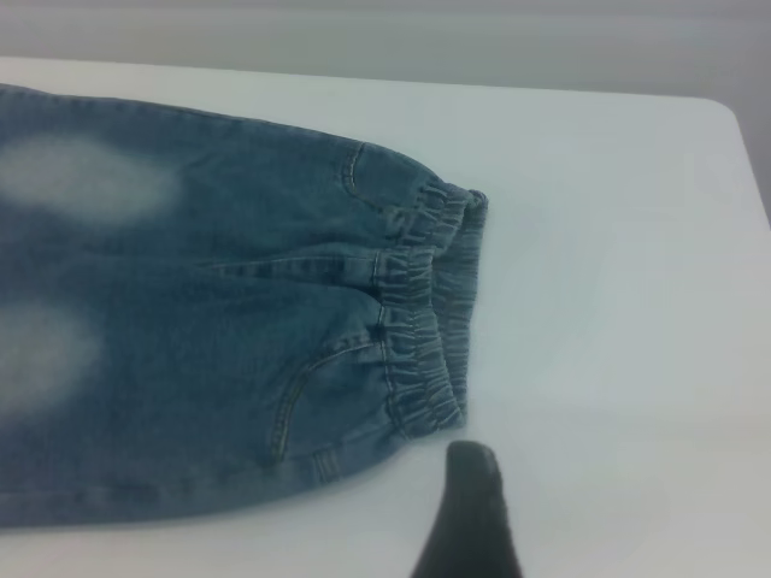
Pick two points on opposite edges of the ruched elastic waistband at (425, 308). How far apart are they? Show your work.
Actual size: about 6.4 cm
Opposite edges: (383, 304), (470, 313)
Apparent size = sqrt((470 - 383)^2 + (313 - 304)^2) = 87 px
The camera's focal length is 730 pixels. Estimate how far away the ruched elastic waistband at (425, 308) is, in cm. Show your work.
Distance from the camera = focal length * actual size / apparent size = 730 * 6.4 / 87 = 53.7 cm
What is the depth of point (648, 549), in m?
0.426
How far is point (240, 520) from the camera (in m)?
0.429
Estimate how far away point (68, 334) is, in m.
0.507
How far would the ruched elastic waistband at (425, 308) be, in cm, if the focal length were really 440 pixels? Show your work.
Distance from the camera = focal length * actual size / apparent size = 440 * 6.4 / 87 = 32.4 cm
